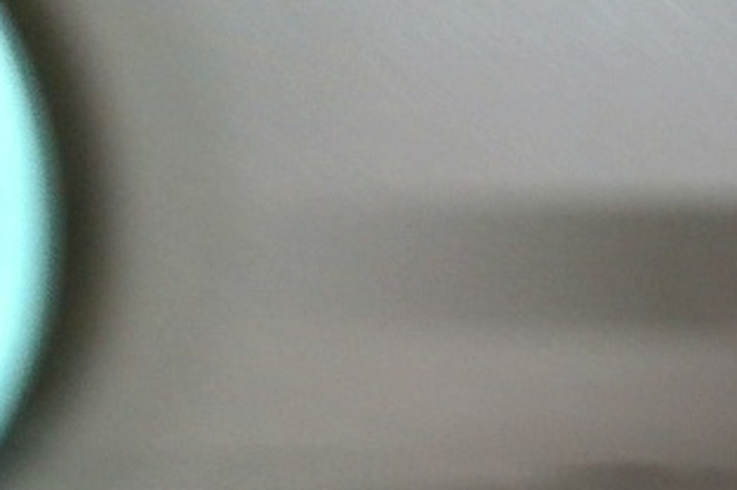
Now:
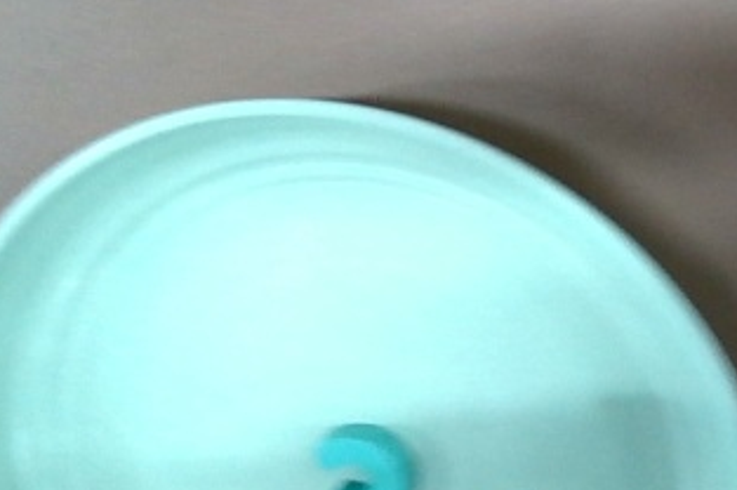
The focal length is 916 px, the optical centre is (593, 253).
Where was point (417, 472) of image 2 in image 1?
out of view
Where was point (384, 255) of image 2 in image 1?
out of view
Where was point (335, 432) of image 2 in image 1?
out of view
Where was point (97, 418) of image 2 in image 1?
out of view
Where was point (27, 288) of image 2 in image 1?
out of view
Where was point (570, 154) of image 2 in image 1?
out of view
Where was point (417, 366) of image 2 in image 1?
out of view
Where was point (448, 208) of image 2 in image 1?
out of view
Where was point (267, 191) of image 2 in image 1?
out of view
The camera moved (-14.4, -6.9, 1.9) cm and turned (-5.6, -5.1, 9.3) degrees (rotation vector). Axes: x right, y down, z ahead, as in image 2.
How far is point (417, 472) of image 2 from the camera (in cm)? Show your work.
In image 1: out of view, so can't triangulate
Depth by eye ≈ 21.9 cm
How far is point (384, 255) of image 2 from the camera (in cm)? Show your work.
In image 1: out of view, so can't triangulate
Depth by eye ≈ 20.2 cm
